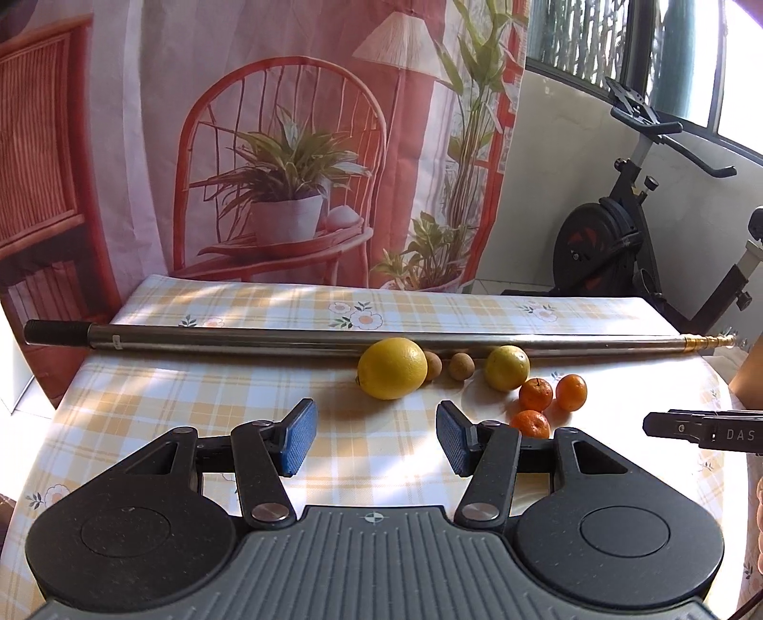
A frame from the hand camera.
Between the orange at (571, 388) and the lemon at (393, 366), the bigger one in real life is the lemon.
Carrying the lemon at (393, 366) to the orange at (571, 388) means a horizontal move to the right in the frame.
